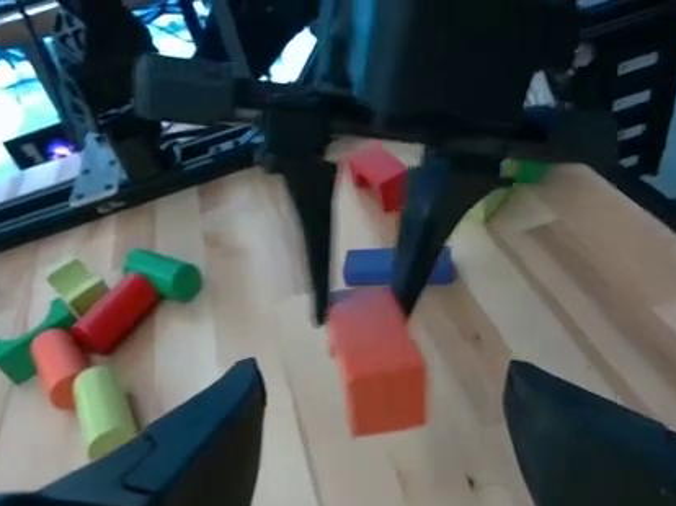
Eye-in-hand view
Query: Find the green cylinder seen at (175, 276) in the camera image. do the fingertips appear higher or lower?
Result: lower
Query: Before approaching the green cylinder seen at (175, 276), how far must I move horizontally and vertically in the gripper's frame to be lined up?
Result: left 0.130 m, then down 0.063 m
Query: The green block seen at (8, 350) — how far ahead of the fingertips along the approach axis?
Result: 0.239 m
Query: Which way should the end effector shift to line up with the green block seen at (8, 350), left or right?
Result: left
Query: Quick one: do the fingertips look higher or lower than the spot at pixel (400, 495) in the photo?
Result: higher
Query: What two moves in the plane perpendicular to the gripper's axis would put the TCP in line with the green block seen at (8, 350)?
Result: left 0.242 m, then down 0.105 m
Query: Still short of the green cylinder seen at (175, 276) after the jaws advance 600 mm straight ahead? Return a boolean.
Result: false
